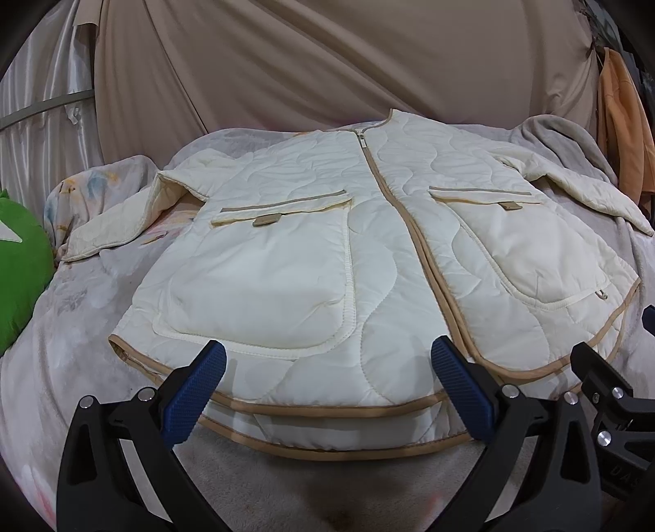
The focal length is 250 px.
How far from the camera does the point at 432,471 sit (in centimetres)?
9.1

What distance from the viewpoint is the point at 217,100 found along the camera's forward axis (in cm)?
57.8

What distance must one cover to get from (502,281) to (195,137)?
87.0 centimetres

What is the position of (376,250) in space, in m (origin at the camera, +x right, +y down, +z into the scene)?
(0.040, -0.014, 0.199)

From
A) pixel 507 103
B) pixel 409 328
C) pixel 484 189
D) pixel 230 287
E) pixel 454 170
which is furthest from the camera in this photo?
pixel 507 103

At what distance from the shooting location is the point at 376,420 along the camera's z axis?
10.7cm

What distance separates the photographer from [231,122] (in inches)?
25.12

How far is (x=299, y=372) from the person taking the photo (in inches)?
5.01

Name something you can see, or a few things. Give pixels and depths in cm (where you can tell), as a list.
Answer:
- cream quilted jacket (369, 254): 19.5 cm
- grey blanket (82, 327)
- green cushion (21, 266)

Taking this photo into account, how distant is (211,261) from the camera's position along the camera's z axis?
8.22 inches

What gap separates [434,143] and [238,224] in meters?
0.385

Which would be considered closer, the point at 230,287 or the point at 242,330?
the point at 242,330

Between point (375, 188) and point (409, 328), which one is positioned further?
point (375, 188)

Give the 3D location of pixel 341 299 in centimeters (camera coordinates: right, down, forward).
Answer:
(0.9, 2.0, 16.0)

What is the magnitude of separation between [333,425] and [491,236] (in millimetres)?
200

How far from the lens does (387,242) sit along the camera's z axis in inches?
8.11

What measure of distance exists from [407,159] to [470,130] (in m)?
0.331

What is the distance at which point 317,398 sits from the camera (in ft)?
0.377
